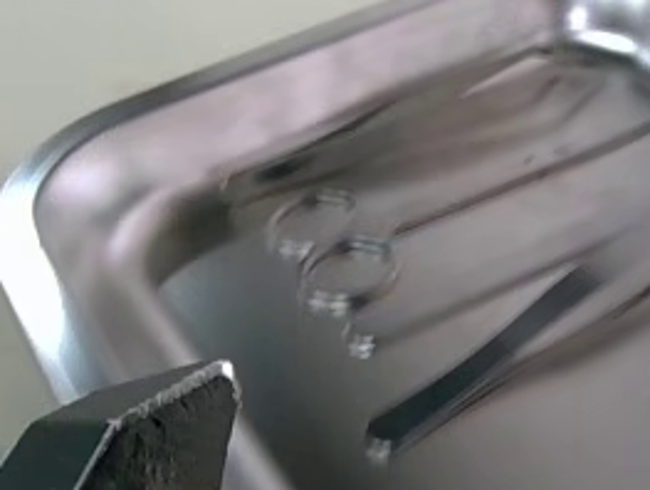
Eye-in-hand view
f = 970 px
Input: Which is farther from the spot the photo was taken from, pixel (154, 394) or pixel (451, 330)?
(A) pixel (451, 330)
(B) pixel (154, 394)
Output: (A)
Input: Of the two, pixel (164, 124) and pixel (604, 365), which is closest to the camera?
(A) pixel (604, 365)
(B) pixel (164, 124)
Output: (A)
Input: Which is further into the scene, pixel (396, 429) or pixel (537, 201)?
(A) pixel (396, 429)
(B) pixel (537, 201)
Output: (B)
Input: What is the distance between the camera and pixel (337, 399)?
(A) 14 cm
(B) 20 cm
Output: (B)
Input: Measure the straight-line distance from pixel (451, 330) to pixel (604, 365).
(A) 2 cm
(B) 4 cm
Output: (B)
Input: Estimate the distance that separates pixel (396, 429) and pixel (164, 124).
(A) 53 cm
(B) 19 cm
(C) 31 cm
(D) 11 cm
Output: (D)
